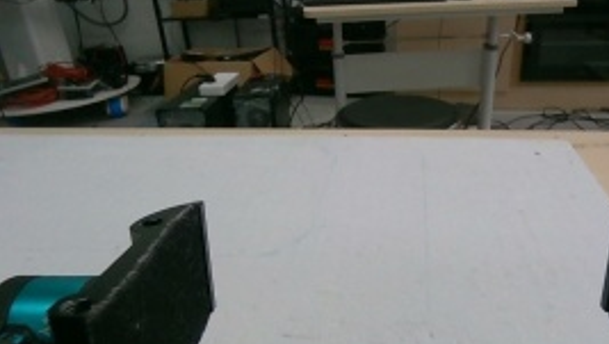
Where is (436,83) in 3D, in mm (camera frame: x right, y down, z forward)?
(526, -350, 1943)

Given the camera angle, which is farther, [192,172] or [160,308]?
[192,172]

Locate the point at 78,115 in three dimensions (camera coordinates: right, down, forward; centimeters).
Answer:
(-121.9, -30.3, 285.9)

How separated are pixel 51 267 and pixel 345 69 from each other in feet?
5.469

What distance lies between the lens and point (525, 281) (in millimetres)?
244

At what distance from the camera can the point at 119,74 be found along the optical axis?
3066 mm

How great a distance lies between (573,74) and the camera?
2.384 meters

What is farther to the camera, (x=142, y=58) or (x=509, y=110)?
(x=142, y=58)

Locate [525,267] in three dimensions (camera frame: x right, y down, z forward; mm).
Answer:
(120, 52, 255)

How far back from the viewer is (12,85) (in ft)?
8.969

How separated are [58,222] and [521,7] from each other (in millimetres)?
1427

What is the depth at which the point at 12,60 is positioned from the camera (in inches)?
110.68

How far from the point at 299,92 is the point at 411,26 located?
774 mm

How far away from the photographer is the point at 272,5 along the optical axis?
9.703 feet

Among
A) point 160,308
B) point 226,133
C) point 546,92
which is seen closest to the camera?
point 160,308

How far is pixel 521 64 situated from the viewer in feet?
7.950

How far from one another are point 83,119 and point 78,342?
9.876 ft

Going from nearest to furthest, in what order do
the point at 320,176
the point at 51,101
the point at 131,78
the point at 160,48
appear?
the point at 320,176
the point at 51,101
the point at 131,78
the point at 160,48

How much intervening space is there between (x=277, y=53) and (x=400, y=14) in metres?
1.513

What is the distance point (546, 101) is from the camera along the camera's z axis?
244.4 centimetres

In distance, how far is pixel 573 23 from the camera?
7.538 ft

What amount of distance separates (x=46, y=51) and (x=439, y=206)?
299.3 cm

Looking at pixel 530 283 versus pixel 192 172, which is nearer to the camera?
pixel 530 283
